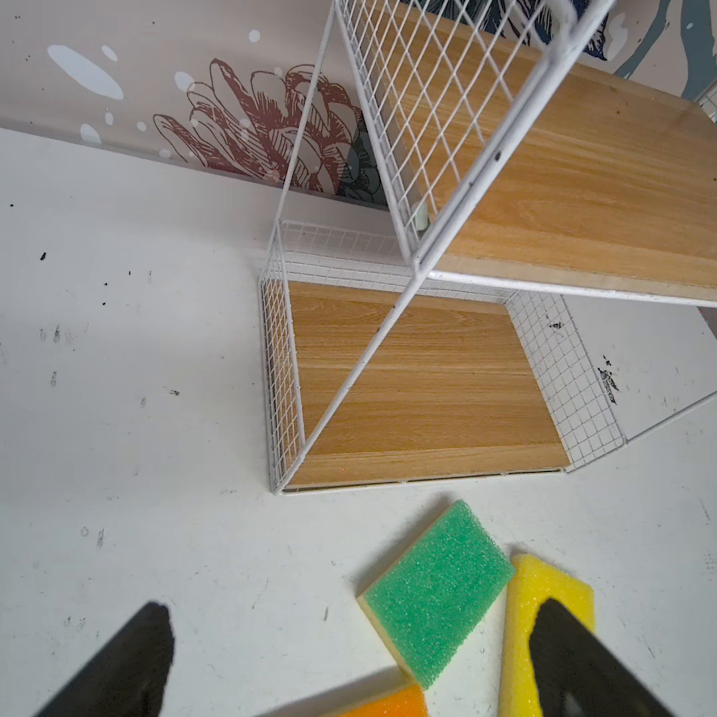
Since the light green foam sponge at (424, 604) won't move, the yellow foam sponge at (539, 582) must go to the left in the image to meet it.
Considering only the image's vertical axis, the way the light green foam sponge at (424, 604) lies from the bottom board at (441, 413) is down.
Measured along the camera's axes, the move that sends the bottom board at (441, 413) to where the yellow foam sponge at (539, 582) is comes to 6.7 cm to the right, 12.2 cm down and 5.9 cm back.
